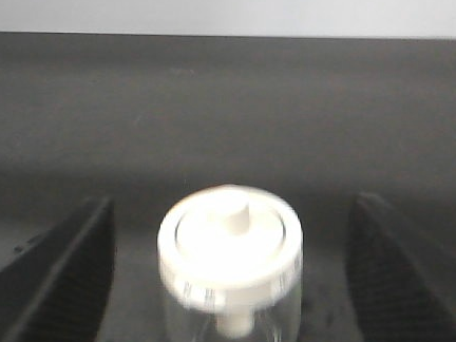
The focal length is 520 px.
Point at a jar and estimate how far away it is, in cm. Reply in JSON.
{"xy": [228, 239], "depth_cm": 28.0}
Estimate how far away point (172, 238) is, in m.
0.289
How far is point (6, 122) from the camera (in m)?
0.601
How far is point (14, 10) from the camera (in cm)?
90.1
